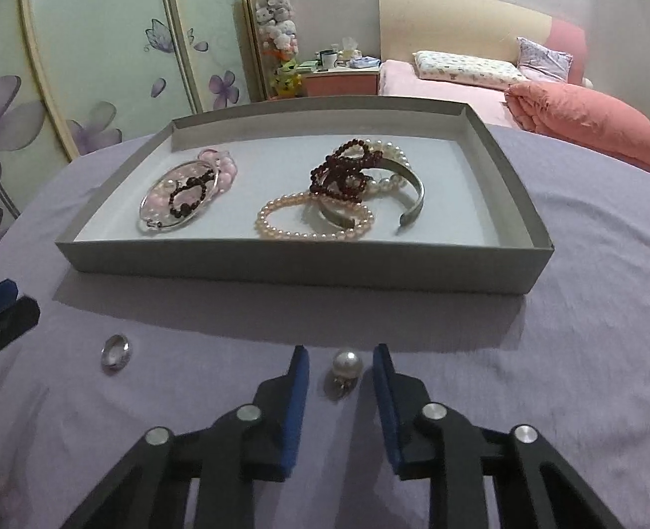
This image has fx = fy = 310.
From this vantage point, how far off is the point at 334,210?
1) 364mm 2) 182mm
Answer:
2
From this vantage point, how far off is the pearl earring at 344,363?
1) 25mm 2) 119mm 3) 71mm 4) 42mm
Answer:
2
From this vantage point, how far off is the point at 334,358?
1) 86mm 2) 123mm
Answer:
2
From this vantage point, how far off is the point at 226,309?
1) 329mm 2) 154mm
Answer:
2
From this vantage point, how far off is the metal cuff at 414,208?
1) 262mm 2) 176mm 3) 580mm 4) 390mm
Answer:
2
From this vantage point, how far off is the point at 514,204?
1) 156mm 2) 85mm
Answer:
1
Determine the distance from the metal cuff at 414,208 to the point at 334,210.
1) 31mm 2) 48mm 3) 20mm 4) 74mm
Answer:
2
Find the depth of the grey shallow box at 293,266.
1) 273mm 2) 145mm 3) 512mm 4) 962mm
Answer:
2
